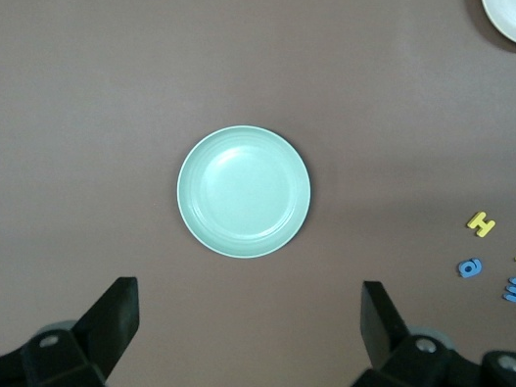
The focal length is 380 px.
Operator: Let me know whether the plate at (244,183) exceeds 30 cm in width.
a: No b: Yes
Robot: a
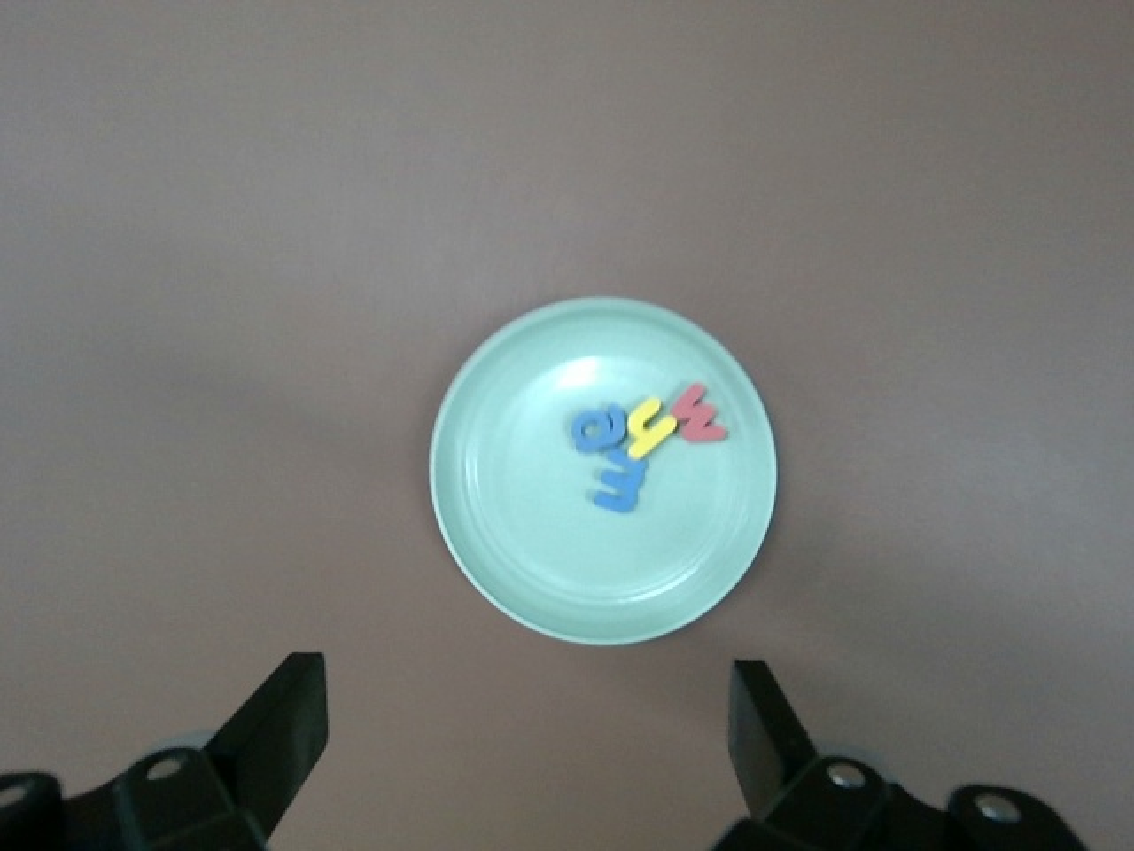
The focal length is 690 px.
Operator: Let me know whether the green plate at (580,571) exceeds 40 cm in width.
a: Yes b: No
Robot: b
